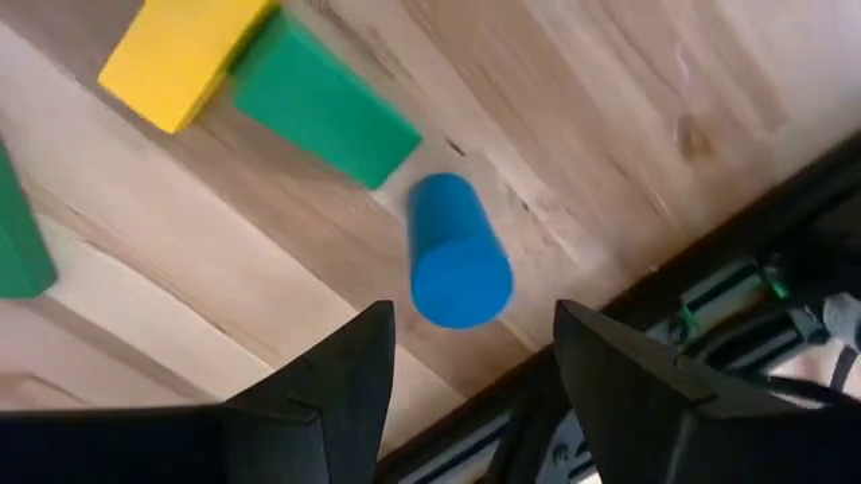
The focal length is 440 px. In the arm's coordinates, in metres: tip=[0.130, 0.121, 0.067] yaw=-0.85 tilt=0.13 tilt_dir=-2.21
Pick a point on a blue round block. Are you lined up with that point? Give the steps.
Blue round block: pixel (458, 256)
Going straight down, the gripper lands at: (471, 273)
Error right in the picture: about -0.005 m
Error up in the picture: about 0.005 m
Picture right, in the arm's axes = (cos(yaw), sin(yaw)) = (cos(-0.85), sin(-0.85)) = (0.660, -0.751)
Picture up, in the arm's axes = (-sin(yaw), cos(yaw)) = (0.751, 0.660)
Move = error right * picture right + error up * picture up = -0.005 * (0.660, -0.751) + 0.005 * (0.751, 0.660) = (0.000, 0.007) m
New position = tip + move = (0.130, 0.121) + (0.000, 0.007) = (0.130, 0.128) m
Distance to move = sqrt(0.000^2 + 0.007^2) = 0.007 m
Lined up (within 0.02 m)? 0.007 < 0.02, so yes
